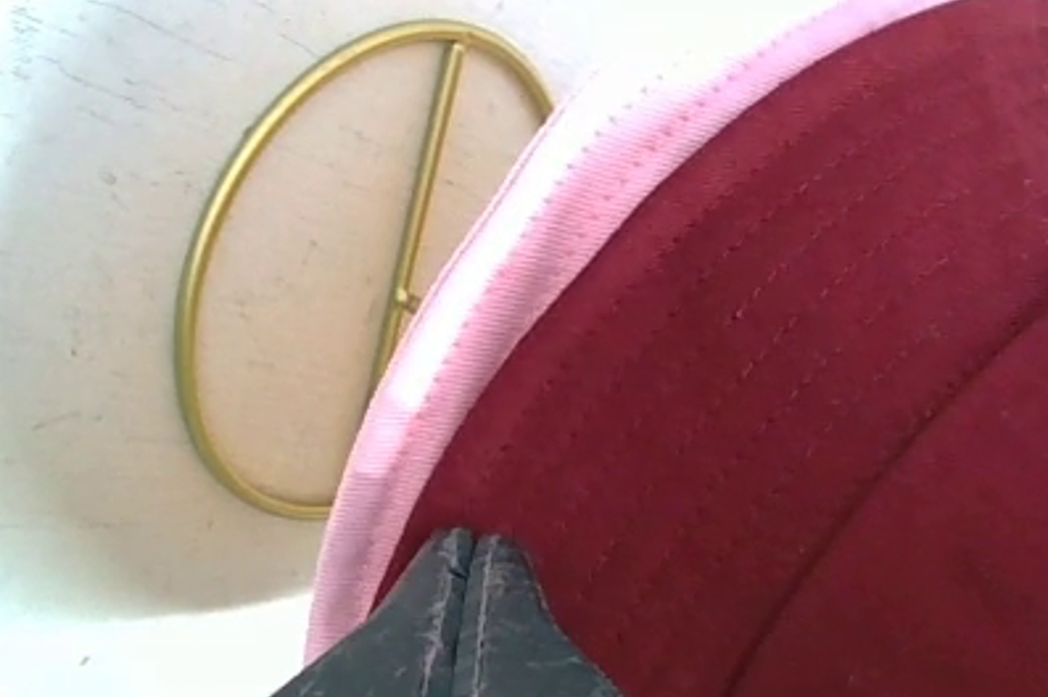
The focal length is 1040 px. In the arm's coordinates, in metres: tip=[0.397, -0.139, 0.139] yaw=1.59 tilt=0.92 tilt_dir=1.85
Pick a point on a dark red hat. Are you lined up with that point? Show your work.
Dark red hat: at (909, 426)
Where the gripper would land if lowered straight down: (478, 559)
Offset right in the picture ≈ 0.037 m
Offset up in the picture ≈ 0.022 m
Picture right, in the arm's axes = (cos(yaw), sin(yaw)) = (cos(1.59), sin(1.59)) = (-0.019, 1.000)
Picture up, in the arm's axes = (-sin(yaw), cos(yaw)) = (-1.000, -0.019)
Move = offset right * picture right + offset up * picture up = 0.037 * (-0.019, 1.000) + 0.022 * (-1.000, -0.019) = (-0.023, 0.037) m
Target = tip + move = (0.397, -0.139) + (-0.023, 0.037) = (0.374, -0.102) m
Length of the move = sqrt((-0.023)^2 + 0.037^2) = 0.044 m
Lined up (within 0.02 m)? 0.044 >= 0.02, so no
